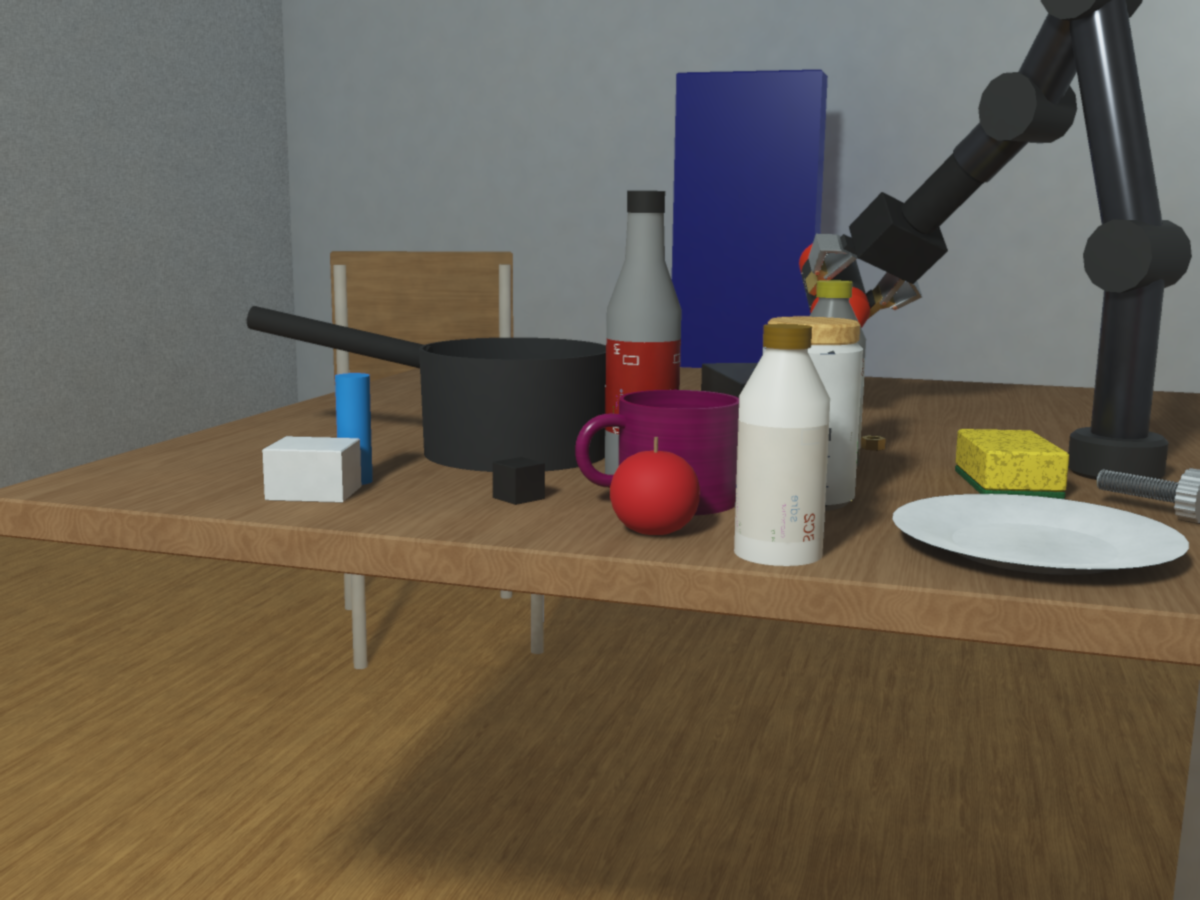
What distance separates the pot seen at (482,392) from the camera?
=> 97.1 centimeters.
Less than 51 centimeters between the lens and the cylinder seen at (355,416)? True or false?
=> False.
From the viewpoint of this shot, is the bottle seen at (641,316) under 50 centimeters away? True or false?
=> False.
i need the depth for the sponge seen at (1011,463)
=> 90.7 centimeters.
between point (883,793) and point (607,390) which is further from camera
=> Point (883,793).
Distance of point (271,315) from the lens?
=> 107.2 centimeters.
